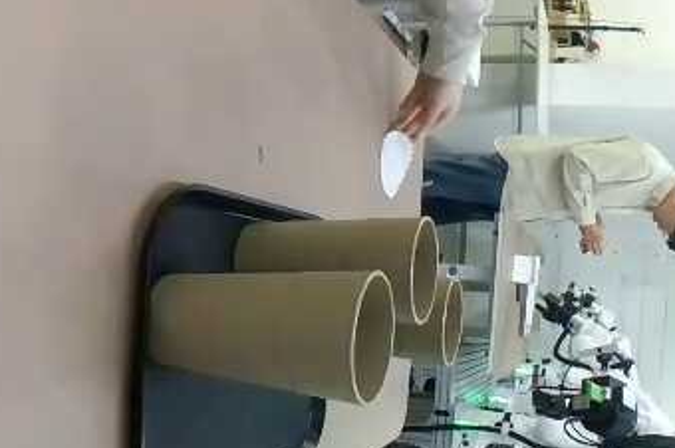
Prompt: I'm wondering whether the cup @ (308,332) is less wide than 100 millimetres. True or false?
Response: True.

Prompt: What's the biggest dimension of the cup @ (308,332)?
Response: 168 millimetres.

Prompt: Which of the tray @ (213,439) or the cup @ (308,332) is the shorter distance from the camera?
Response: The cup.

